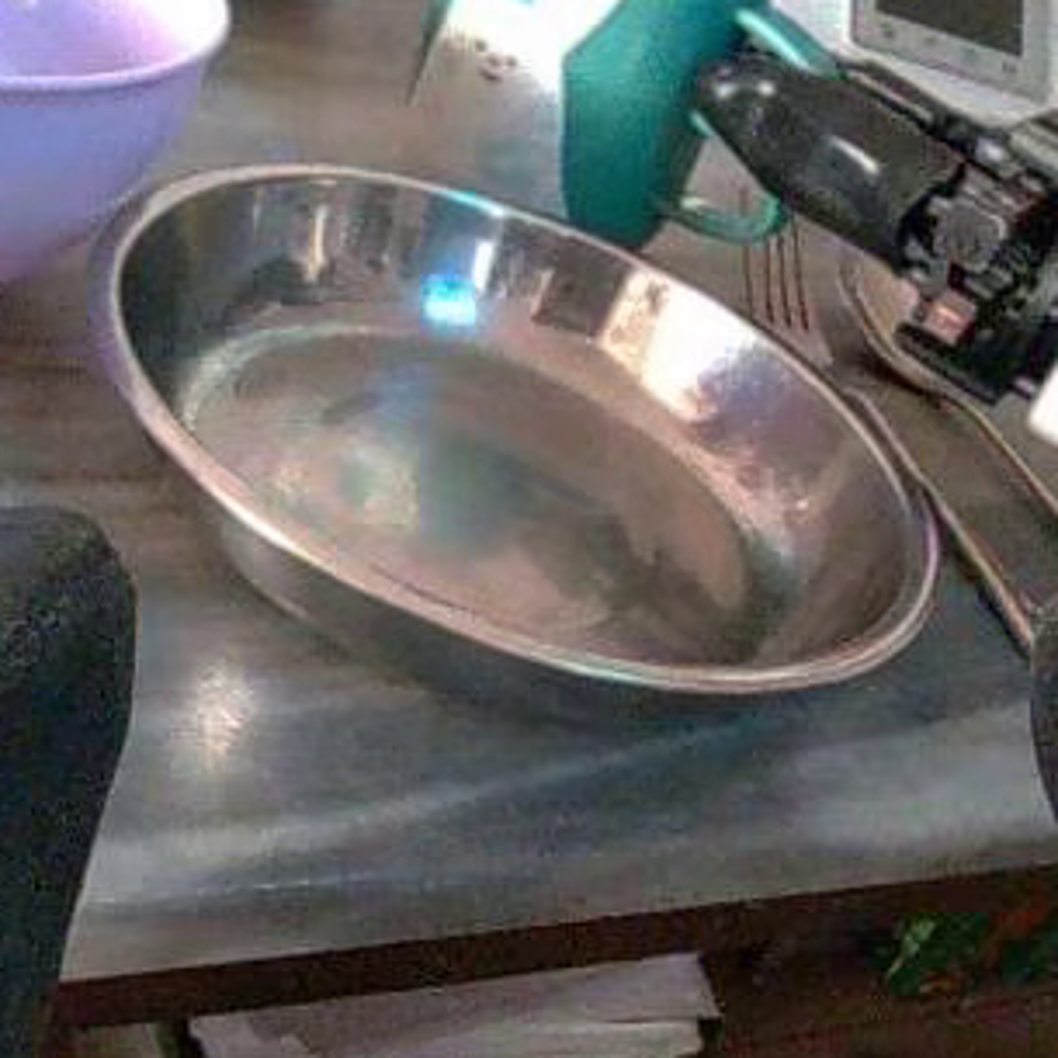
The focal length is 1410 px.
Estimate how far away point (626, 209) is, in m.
0.350
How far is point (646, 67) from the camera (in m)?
0.323
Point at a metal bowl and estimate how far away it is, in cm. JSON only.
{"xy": [494, 452], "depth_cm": 29.8}
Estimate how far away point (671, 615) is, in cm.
27.4
